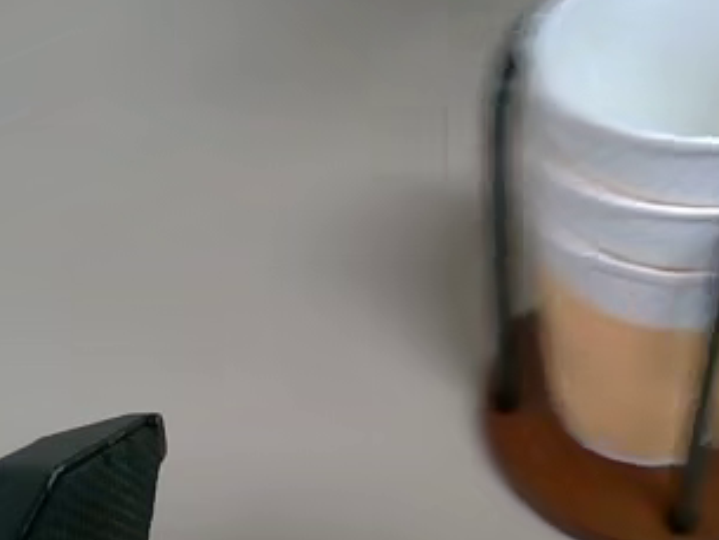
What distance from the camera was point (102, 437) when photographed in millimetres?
86

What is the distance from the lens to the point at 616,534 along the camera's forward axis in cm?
24.3

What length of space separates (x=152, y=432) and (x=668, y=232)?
130 millimetres

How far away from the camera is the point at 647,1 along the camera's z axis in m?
0.223

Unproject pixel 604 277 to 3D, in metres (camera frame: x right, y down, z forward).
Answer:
(0.054, 0.002, 0.207)

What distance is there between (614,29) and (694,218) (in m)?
0.056

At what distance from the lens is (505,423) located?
0.274 metres

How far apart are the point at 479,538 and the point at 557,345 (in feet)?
0.199

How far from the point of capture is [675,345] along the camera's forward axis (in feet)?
0.707

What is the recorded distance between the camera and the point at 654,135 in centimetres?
18.4

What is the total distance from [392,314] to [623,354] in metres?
0.108

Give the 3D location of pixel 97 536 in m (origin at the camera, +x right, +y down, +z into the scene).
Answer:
(-0.023, 0.024, 0.081)

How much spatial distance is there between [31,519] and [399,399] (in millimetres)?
227

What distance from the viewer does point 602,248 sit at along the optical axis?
0.203 metres

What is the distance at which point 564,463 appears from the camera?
0.261 m

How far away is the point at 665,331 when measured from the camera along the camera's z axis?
0.212 metres

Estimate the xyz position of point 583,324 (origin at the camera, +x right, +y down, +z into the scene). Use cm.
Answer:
(5.4, 1.3, 22.2)
